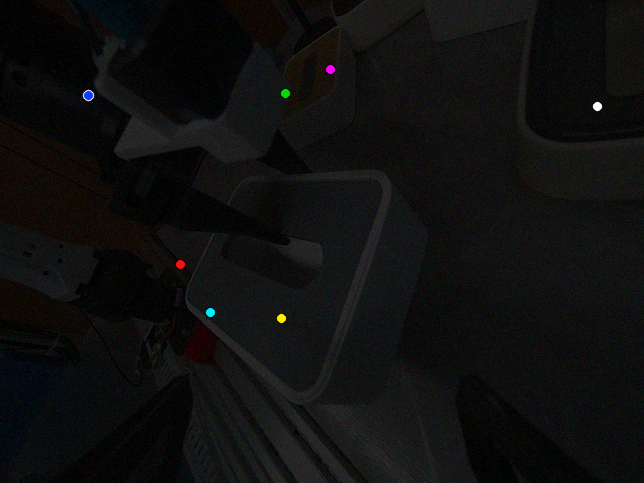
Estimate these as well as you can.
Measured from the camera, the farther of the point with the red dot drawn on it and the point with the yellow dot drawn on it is the point with the red dot drawn on it.
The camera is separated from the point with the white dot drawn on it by 177 mm.
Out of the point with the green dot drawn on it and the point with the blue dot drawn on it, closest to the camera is the point with the green dot drawn on it.
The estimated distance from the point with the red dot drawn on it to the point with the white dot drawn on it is 626 mm.
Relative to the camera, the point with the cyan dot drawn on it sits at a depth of 213 mm.
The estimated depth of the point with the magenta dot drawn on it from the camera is 424 mm.
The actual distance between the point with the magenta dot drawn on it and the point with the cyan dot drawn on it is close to 385 mm.
